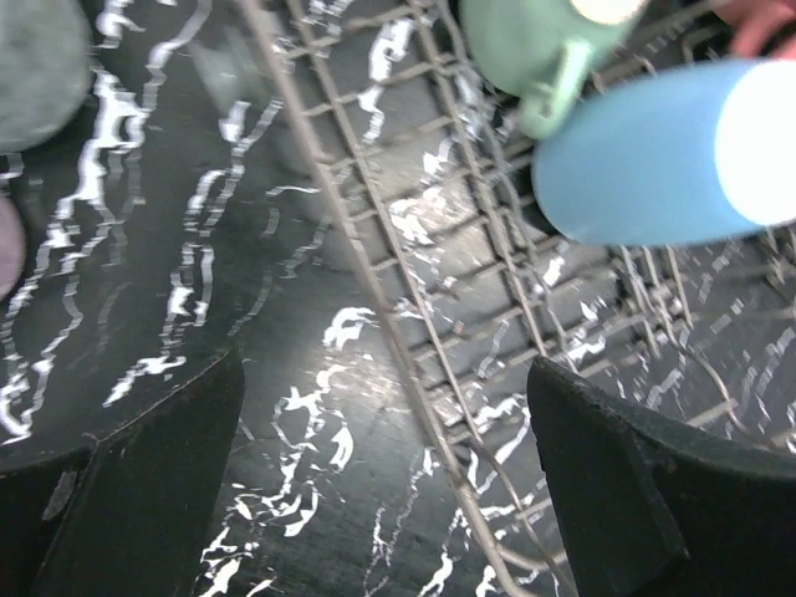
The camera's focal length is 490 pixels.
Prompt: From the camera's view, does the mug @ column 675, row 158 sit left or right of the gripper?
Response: right

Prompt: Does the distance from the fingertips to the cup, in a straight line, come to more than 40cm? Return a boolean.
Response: False

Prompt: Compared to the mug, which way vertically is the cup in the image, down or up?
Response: up

